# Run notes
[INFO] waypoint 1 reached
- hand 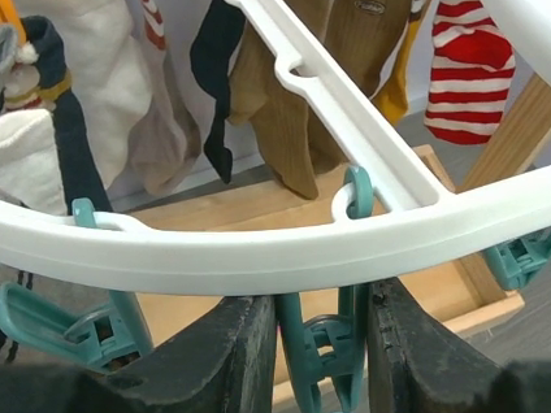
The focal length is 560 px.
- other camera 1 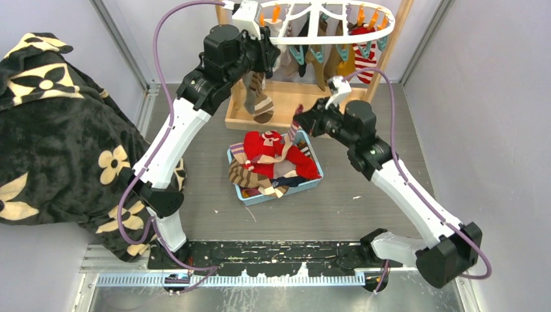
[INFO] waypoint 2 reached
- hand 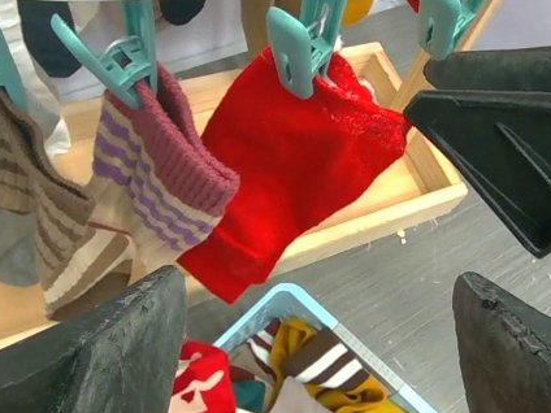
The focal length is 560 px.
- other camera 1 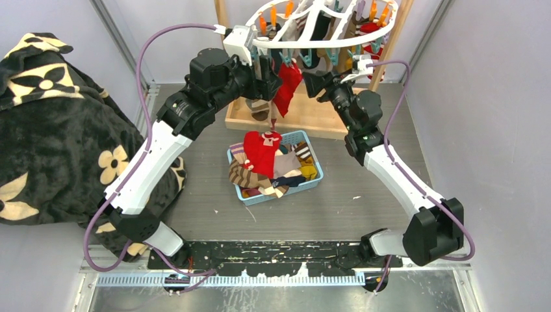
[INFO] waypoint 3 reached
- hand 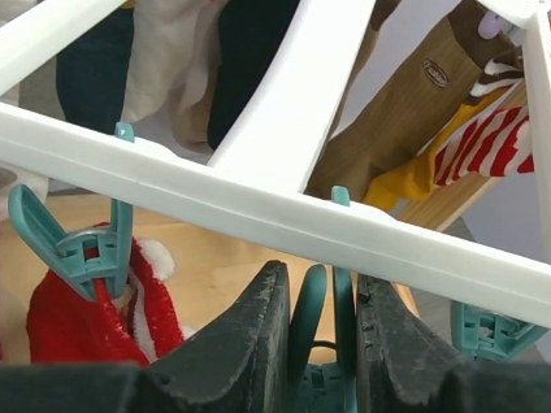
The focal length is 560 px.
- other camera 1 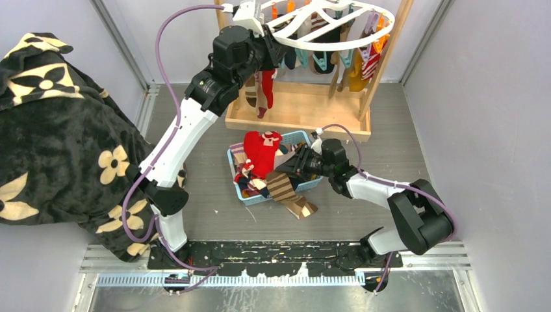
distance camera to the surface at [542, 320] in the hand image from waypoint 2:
99 millimeters.
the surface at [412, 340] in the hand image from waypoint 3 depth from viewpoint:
91 millimeters.
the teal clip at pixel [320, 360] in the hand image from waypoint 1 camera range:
131 millimeters.
